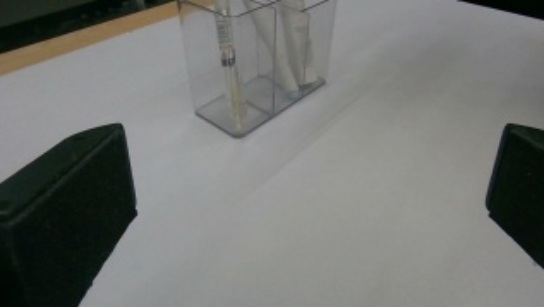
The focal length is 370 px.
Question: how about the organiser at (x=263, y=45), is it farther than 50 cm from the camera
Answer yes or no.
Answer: No

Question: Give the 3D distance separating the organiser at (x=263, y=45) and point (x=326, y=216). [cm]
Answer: 13.2 cm

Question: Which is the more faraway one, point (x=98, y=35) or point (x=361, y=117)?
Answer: Point (x=98, y=35)

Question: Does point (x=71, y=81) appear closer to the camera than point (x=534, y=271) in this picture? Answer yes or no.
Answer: No

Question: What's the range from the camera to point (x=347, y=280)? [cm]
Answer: 21.1 cm

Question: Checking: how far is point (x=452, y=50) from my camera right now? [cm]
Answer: 43.2 cm

